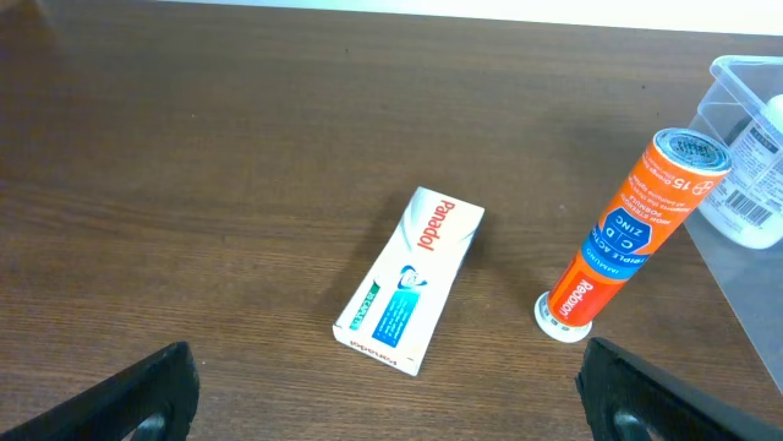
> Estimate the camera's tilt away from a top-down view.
approximately 41°
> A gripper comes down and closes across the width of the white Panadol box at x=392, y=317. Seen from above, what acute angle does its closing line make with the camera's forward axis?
approximately 65°
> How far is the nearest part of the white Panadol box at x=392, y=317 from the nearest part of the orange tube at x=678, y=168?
approximately 2 inches
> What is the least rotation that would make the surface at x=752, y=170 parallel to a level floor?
approximately 82°
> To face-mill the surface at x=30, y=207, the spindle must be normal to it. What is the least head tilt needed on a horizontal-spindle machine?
approximately 90°
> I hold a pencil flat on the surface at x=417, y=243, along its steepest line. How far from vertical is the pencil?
approximately 90°
